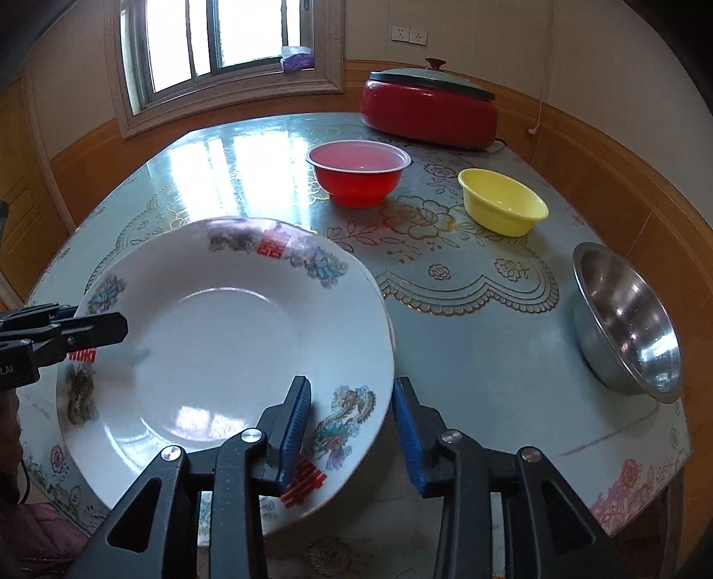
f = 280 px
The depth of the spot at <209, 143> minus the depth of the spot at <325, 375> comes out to 15.0 inches.
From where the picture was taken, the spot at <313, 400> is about 5.1 inches away.
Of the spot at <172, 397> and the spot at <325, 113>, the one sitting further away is the spot at <325, 113>.
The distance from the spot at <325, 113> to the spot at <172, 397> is 32.3 inches.
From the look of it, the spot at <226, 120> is 43.0 inches from the camera.
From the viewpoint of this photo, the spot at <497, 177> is 11.6 inches away.
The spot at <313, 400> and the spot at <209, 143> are 27.0 inches apart.
